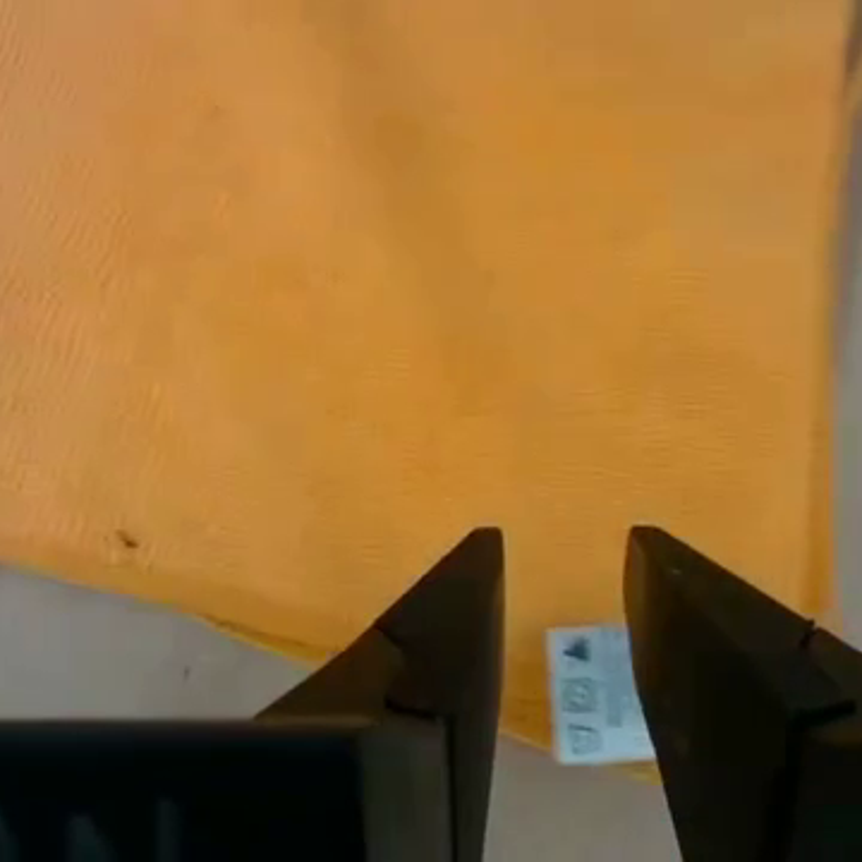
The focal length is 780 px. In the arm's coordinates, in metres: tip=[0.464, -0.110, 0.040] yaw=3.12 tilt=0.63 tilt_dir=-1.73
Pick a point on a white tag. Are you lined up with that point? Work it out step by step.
White tag: pixel (592, 697)
Where the gripper would land if lowered vertically: (515, 596)
Offset right in the picture ≈ 0.013 m
Offset up in the picture ≈ -0.019 m
Picture right, in the arm's axes = (cos(yaw), sin(yaw)) = (cos(3.12), sin(3.12)) = (-1.000, 0.022)
Picture up, in the arm's axes = (-sin(yaw), cos(yaw)) = (-0.022, -1.000)
Move = offset right × picture right + offset up × picture up = 0.013 × (-1.000, 0.022) + (-0.019) × (-0.022, -1.000) = (-0.013, 0.019) m
Target = tip + move = (0.464, -0.110) + (-0.013, 0.019) = (0.451, -0.091) m
Distance to move = √((-0.013)² + 0.019²) = 0.023 m
Lined up (within 0.02 m)? 0.023 ≥ 0.02, so no
